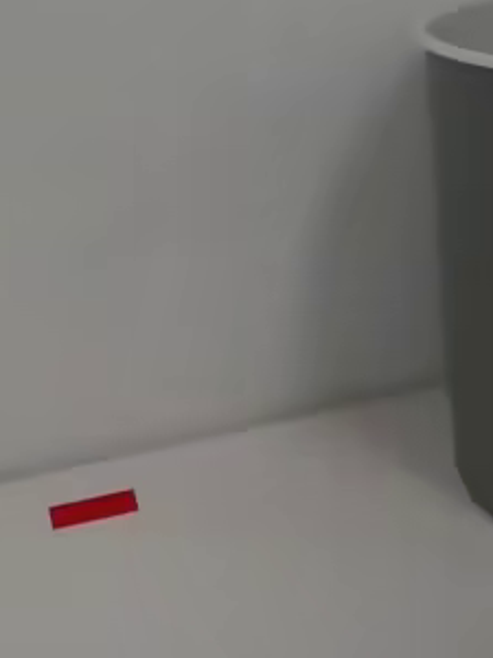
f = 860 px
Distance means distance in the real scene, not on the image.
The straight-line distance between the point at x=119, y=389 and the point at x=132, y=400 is 10 millimetres.
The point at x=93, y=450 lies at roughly 486 millimetres from the camera.
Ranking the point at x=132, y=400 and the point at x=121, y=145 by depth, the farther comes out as the point at x=132, y=400.
